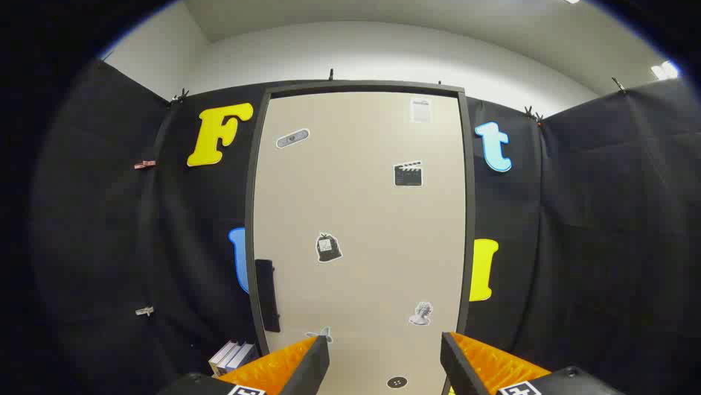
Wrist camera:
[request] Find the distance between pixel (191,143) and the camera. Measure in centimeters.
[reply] About 87.0 cm.
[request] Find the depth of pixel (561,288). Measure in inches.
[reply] About 26.6 in.
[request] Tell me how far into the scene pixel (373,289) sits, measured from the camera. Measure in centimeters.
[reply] About 34.8 cm.
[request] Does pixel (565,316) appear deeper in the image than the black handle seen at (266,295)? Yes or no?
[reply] Yes.
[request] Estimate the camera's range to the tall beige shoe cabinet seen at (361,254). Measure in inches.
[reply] About 14.1 in.
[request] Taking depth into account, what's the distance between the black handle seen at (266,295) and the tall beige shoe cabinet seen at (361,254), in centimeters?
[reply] About 18.0 cm.
